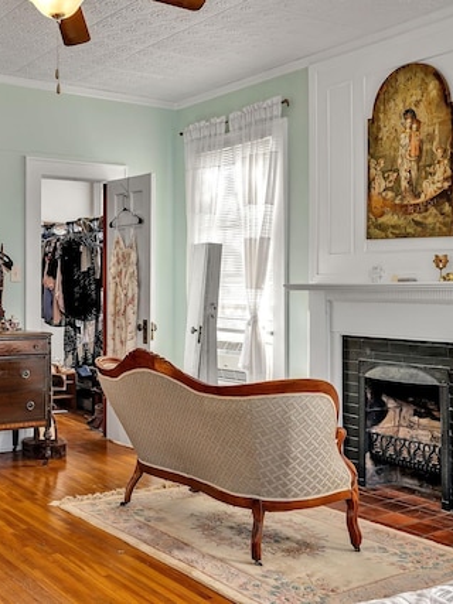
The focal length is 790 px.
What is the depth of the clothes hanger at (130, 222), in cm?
603.9
